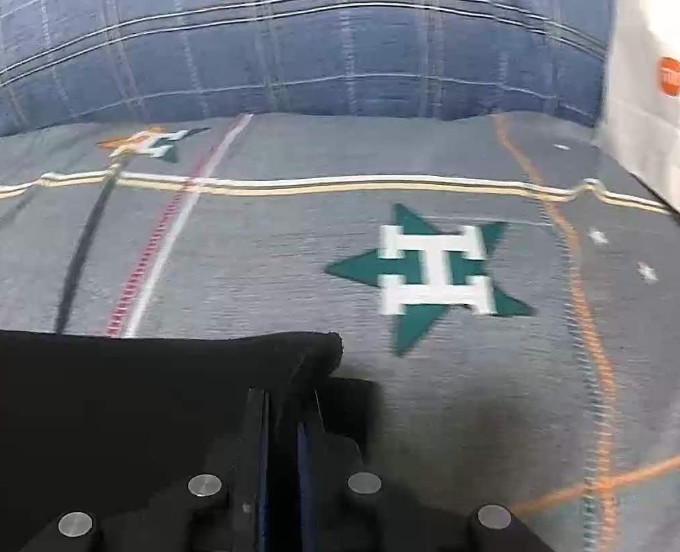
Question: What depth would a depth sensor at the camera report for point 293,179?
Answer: 27.1 cm

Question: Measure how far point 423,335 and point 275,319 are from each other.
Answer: 6.9 cm

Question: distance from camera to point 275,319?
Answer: 19.3 cm

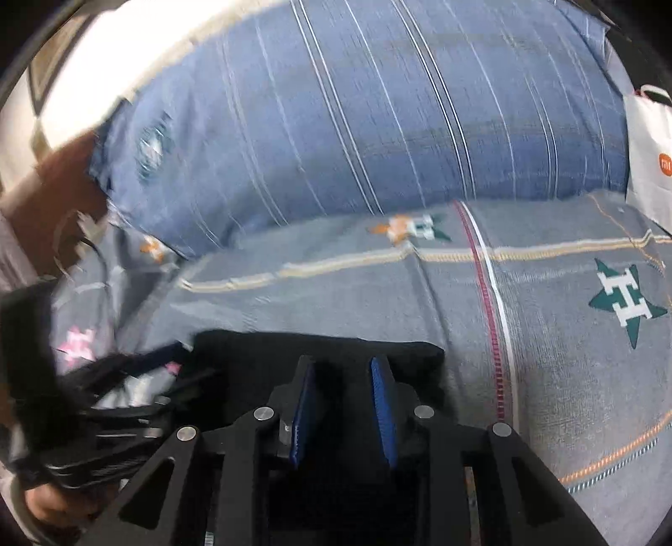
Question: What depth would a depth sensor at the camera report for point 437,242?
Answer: 26.9 cm

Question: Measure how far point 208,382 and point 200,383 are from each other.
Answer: 0.6 cm

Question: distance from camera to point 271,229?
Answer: 43.5 cm

